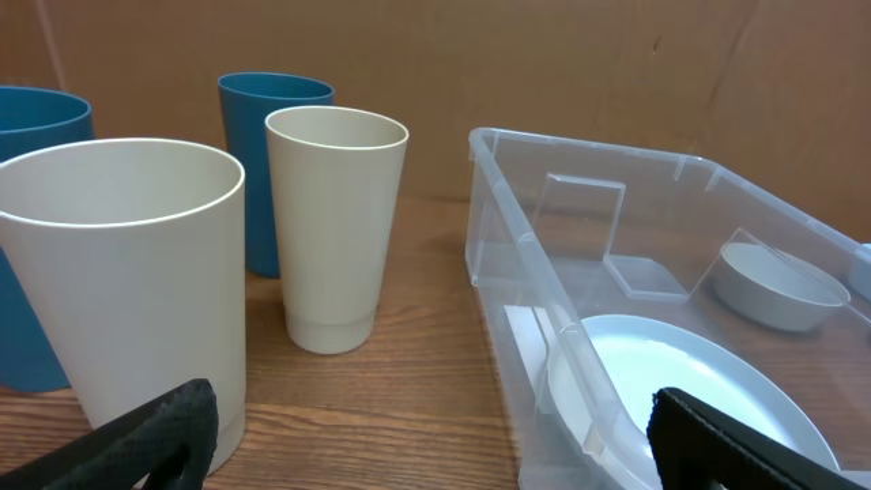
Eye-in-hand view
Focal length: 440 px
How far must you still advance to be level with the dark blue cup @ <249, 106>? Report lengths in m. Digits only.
0.257
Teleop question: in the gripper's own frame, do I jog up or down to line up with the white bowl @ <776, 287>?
down
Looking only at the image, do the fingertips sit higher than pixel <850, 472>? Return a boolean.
true
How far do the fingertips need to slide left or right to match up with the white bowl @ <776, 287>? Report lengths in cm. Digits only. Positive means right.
30.2
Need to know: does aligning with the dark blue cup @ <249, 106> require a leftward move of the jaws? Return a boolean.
true
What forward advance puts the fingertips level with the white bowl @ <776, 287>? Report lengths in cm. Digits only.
26.3
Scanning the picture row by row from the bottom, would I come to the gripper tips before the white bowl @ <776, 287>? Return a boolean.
true
